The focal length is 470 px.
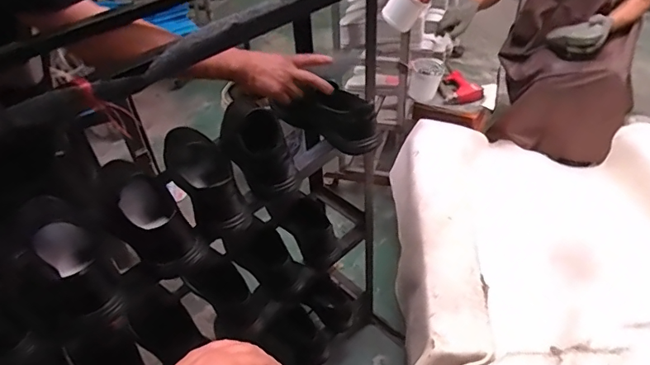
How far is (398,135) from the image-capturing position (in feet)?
5.029

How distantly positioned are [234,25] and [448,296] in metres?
0.740

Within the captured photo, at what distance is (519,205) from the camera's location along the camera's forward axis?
129.2 centimetres

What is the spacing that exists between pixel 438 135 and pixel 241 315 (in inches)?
33.99

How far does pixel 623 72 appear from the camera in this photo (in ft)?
4.791

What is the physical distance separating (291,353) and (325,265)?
0.246m

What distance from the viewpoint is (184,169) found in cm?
83.4

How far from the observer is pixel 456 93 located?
1619 millimetres

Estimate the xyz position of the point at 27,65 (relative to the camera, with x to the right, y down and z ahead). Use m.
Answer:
(-0.501, -0.197, 0.788)

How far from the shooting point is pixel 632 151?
4.726 ft

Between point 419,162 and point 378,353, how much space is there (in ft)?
1.834

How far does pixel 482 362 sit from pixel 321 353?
0.393 metres

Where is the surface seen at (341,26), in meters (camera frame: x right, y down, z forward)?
(0.050, -0.469, 1.401)

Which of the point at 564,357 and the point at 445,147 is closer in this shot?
the point at 564,357

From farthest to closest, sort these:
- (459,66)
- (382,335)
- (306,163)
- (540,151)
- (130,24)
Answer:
(459,66)
(540,151)
(382,335)
(306,163)
(130,24)

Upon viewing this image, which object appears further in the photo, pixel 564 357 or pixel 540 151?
pixel 540 151

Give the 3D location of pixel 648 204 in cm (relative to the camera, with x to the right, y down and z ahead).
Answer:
(95.8, 6.5, 137.3)

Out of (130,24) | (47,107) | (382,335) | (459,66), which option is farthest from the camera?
(459,66)

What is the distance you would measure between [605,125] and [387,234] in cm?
79.9

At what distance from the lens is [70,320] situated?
0.595 metres

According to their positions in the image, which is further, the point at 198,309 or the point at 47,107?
the point at 198,309

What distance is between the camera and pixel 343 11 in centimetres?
142.2

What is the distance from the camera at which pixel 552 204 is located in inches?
52.60
